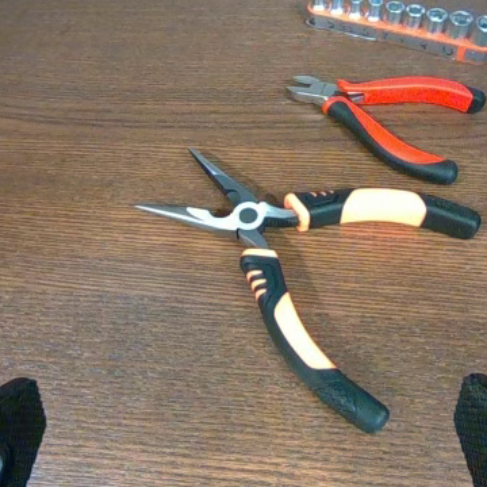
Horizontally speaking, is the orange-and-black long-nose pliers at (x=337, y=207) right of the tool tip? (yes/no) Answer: Yes
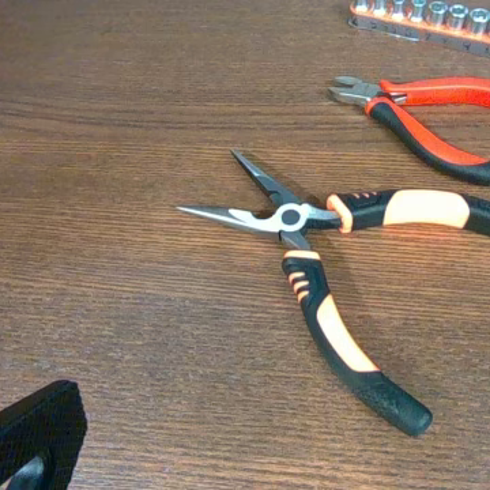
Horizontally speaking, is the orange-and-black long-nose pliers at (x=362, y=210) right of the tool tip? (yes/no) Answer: Yes
